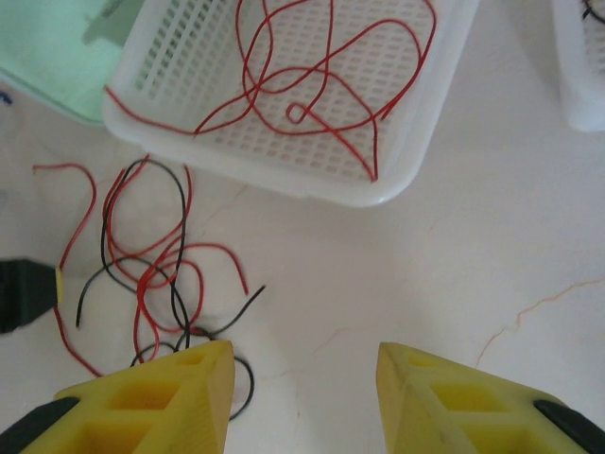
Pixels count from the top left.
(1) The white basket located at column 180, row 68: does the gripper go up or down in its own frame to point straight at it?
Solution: Move up.
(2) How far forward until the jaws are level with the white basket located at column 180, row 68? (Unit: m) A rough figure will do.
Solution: Roughly 0.31m ahead of the tips.
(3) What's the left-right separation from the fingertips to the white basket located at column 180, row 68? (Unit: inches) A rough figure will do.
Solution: My estimate is 5in left.
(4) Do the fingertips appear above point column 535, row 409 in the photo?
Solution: Yes.
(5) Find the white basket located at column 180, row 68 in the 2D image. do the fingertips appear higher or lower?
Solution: The fingertips are lower in the 2D image.
